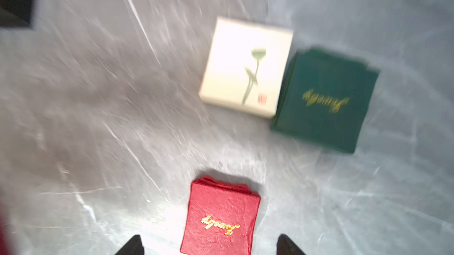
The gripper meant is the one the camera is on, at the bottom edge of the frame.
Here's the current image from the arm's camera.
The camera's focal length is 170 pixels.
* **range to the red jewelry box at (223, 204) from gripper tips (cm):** 11.1
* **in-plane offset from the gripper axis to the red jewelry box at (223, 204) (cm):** 1.6 right / 6.0 down
